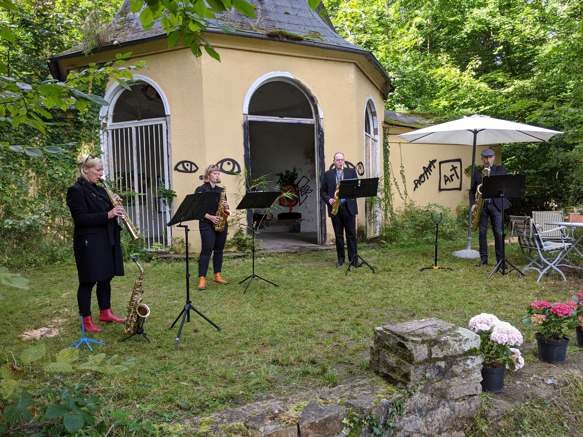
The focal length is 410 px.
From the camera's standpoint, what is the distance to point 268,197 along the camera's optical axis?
5.93 m

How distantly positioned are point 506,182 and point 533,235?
1.00 meters

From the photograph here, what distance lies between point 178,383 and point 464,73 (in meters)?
17.8

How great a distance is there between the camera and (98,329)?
14.5 ft

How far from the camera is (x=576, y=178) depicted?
11.9 metres

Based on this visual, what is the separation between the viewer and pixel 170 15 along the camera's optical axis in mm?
2963

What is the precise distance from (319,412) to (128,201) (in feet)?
27.5

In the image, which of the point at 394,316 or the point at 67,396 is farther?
the point at 394,316

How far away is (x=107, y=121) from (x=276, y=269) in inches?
215

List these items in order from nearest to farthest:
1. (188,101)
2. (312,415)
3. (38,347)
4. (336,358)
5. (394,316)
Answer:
(38,347) < (312,415) < (336,358) < (394,316) < (188,101)

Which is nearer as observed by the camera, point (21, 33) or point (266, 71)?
point (266, 71)

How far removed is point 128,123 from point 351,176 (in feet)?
17.6

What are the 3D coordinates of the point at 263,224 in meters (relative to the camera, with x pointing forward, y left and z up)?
(15.02, 1.02, -0.22)

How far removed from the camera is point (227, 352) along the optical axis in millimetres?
3816

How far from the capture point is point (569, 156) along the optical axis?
12039 millimetres

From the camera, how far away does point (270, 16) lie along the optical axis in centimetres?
965

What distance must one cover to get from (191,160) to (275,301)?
14.5 ft

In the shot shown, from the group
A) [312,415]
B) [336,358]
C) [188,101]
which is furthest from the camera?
[188,101]

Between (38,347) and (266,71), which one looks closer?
(38,347)

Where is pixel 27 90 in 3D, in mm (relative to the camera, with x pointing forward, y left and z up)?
(2803, 1814, 882)

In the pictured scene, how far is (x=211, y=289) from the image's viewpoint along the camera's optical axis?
629cm

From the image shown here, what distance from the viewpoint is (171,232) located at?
9.16 metres

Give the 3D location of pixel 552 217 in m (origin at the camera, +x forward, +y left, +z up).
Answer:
(8.16, -5.24, 0.02)
